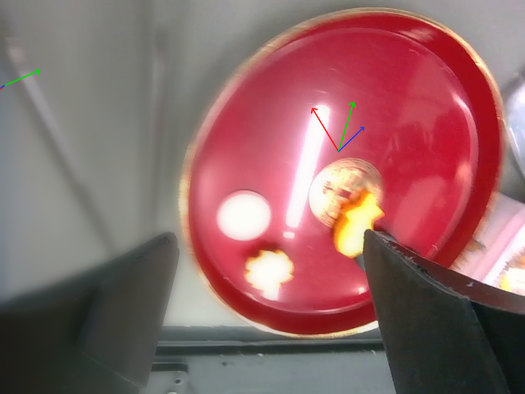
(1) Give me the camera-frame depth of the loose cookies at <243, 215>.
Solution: 278 millimetres from the camera.
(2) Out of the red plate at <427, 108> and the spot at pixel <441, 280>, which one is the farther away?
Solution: The red plate at <427, 108>, it's more distant.
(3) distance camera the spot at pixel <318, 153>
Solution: About 280 millimetres from the camera.
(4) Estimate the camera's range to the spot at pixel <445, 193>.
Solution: Approximately 329 millimetres.
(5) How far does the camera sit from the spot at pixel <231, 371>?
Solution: 356 millimetres, roughly.
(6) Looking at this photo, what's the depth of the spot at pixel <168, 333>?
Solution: Its depth is about 328 millimetres.
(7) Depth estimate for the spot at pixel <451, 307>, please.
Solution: It's 75 millimetres away.
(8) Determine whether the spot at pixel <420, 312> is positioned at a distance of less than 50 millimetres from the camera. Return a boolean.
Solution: false
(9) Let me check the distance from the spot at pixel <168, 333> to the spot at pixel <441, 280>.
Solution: Estimated: 306 millimetres.
